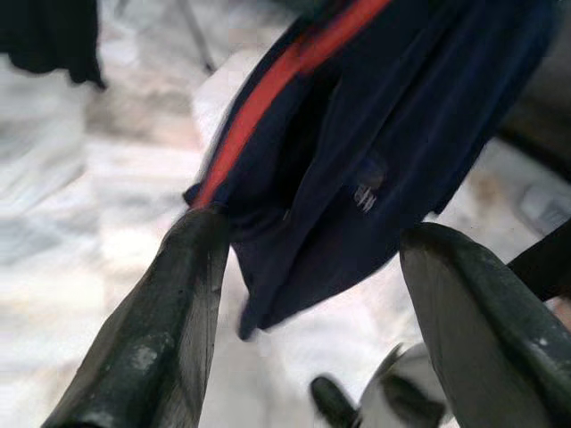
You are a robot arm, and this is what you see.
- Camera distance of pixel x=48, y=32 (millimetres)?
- 839 millimetres
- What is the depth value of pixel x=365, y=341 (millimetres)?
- 851 millimetres
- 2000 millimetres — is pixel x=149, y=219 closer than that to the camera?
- yes
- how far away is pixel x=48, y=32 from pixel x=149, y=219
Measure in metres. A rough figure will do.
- 0.49 metres
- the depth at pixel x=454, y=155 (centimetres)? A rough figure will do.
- 21 centimetres
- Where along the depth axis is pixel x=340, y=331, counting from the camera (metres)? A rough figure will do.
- 0.85 metres
